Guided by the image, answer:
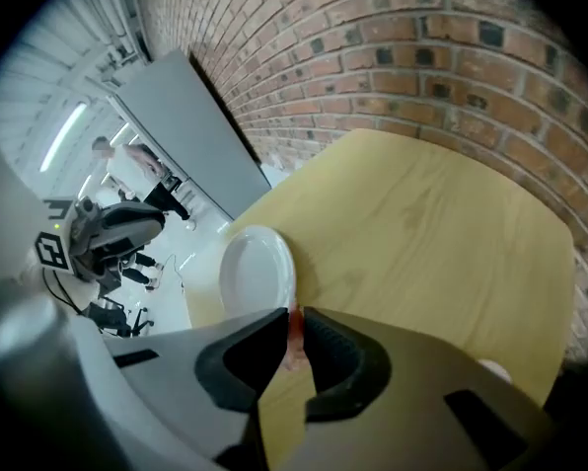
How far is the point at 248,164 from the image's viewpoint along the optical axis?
119.0cm

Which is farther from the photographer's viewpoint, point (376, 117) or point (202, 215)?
point (202, 215)

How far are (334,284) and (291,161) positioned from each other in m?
0.846

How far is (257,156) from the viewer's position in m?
1.232

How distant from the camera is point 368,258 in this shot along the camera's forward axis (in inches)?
6.78

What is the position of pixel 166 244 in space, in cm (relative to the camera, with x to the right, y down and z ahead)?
(-207.1, 15.0, 198.0)

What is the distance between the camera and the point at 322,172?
298mm

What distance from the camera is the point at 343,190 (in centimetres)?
24.8

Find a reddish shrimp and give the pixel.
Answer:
(296, 326)

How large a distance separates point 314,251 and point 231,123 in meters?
1.378

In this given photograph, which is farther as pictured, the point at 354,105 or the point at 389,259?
the point at 354,105

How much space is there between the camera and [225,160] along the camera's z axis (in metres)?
1.055

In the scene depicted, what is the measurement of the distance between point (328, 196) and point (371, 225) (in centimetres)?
9.6

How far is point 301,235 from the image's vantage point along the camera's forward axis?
0.753ft

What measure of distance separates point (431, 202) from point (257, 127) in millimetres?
999

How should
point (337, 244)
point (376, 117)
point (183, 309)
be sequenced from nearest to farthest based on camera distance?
point (337, 244), point (376, 117), point (183, 309)

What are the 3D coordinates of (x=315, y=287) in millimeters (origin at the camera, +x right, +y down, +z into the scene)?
(26, 65, 179)

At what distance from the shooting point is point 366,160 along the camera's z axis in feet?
0.884

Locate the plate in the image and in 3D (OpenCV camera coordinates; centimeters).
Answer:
(257,273), at (-5.5, 5.7, 21.9)
